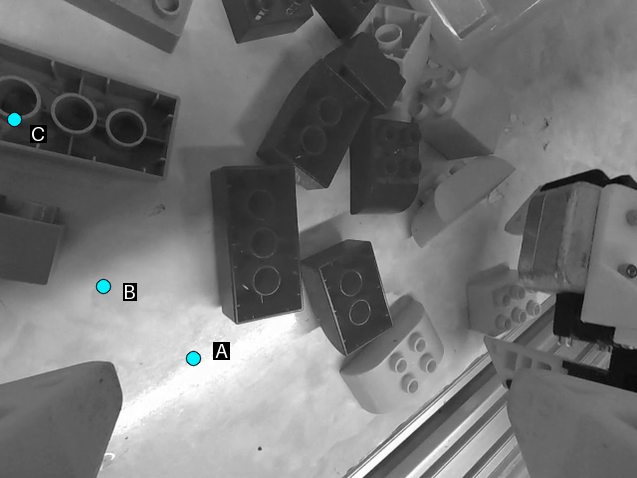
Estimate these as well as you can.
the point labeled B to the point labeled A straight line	5 cm
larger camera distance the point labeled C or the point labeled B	the point labeled B
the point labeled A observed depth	18 cm
